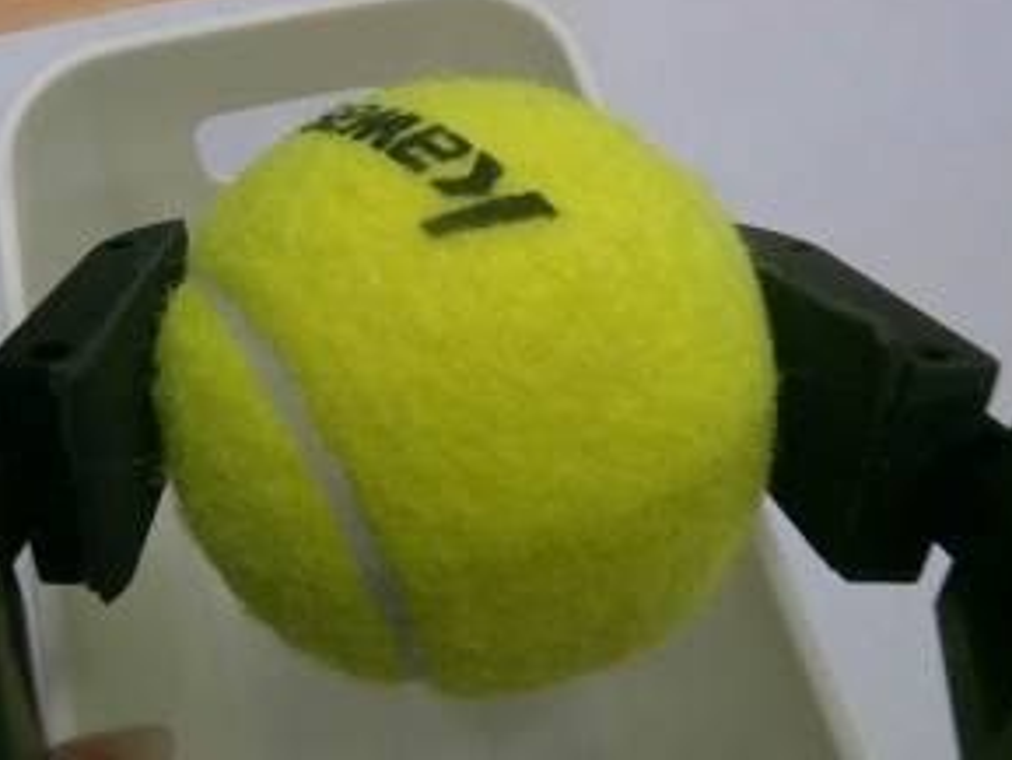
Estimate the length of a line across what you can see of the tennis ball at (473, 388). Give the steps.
True span ≈ 6.6 cm
Edge pixels: (155, 388), (772, 388)
Span in the image = 772 - 155 = 617 px
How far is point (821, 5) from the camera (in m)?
0.261
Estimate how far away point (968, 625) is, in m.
0.072
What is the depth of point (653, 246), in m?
0.074
